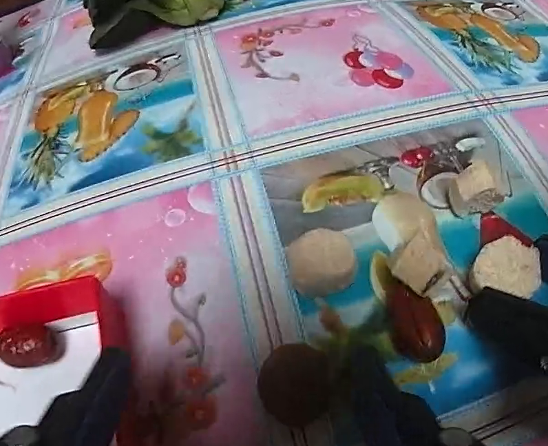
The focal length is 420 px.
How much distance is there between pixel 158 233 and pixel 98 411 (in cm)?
10.4

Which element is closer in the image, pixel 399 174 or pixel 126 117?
pixel 399 174

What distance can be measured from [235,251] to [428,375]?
0.292 ft

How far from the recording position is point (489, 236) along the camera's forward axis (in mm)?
161

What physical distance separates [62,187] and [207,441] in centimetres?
15.4

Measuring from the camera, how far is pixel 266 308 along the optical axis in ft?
0.509

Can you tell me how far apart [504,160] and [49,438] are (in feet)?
0.689

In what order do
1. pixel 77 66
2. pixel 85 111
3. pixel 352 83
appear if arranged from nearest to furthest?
pixel 352 83 → pixel 85 111 → pixel 77 66

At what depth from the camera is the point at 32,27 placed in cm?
37.0

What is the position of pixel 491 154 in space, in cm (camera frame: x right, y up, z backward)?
(10.7, 3.5, -18.7)

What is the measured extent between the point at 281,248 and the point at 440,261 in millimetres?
64

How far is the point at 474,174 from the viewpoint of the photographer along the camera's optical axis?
0.155 metres

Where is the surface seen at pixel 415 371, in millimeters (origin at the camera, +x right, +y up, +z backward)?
(50, -50, -134)

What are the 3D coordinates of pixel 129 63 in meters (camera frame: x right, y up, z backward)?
(-0.101, 0.115, -0.275)

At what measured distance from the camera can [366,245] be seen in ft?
0.544

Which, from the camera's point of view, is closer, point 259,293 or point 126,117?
point 259,293

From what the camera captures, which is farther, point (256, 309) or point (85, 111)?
point (85, 111)

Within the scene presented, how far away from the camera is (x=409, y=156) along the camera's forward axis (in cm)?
19.0

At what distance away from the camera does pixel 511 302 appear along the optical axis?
0.383ft

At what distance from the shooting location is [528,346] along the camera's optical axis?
0.103 metres

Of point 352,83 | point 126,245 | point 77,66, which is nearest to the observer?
point 126,245

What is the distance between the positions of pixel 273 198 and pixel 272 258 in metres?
0.030

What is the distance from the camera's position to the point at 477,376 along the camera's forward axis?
129 millimetres
